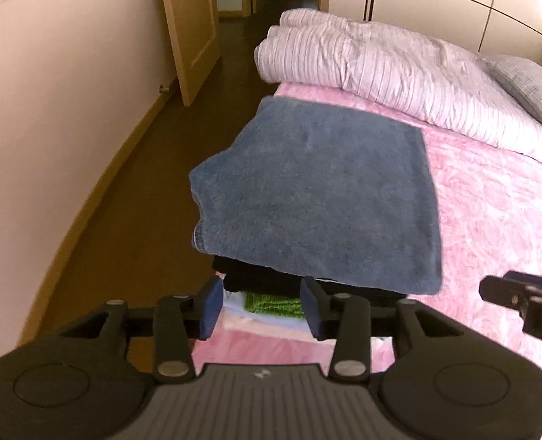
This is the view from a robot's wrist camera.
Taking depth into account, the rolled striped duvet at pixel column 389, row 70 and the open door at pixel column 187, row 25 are 46 inches apart.
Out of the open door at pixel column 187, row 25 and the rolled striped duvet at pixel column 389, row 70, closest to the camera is the rolled striped duvet.
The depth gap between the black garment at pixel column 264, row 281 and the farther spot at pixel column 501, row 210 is 11 inches.
